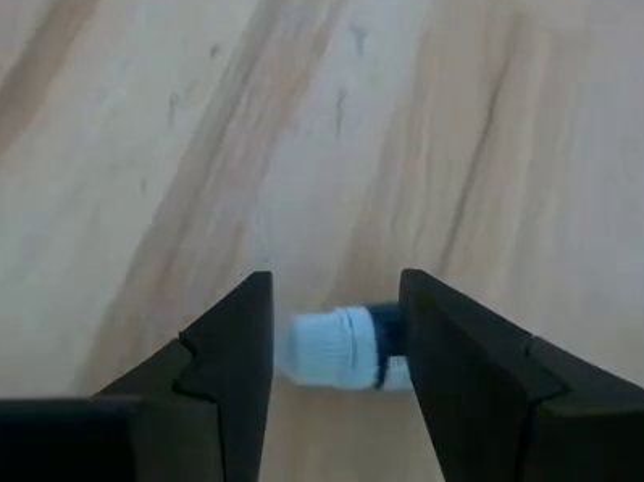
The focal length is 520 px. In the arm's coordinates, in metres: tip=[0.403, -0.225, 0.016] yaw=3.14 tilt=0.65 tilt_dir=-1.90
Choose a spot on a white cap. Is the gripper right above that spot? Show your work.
White cap: at (330, 349)
Going straight down, the gripper lands at: (309, 294)
Error right in the image ~ 0.000 m
Error up in the image ~ -0.012 m
Image right, in the arm's axes = (cos(yaw), sin(yaw)) = (cos(3.14), sin(3.14)) = (-1.000, 0.002)
Image up, in the arm's axes = (-sin(yaw), cos(yaw)) = (-0.002, -1.000)
Move = error right * image right + error up * image up = 0.000 * (-1.000, 0.002) + (-0.012) * (-0.002, -1.000) = (0.000, 0.012) m
Goal = tip + move = (0.403, -0.225) + (0.000, 0.012) = (0.403, -0.213) m
Distance to move = sqrt(0.000**2 + 0.012**2) = 0.012 m
Lined up (within 0.02 m)? 0.012 < 0.02, so yes
